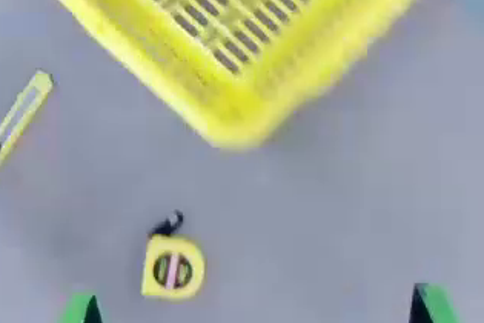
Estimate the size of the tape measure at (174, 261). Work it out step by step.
Physical size ≈ 9.1 cm
Opposite edges: (170, 298), (180, 213)
Size in pixels = √((180 − 170)² + (298 − 213)²) = 86 px
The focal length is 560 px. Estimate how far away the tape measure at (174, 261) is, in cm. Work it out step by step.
Distance from the camera = focal length × physical size ÷ size in pixels = 560 × 9.1 ÷ 86 = 59.3 cm
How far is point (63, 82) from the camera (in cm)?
57.8
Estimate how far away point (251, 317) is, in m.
0.561
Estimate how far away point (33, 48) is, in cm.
58.0
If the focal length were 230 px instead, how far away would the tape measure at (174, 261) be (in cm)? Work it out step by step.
Distance from the camera = focal length × physical size ÷ size in pixels = 230 × 9.1 ÷ 86 = 24.3 cm
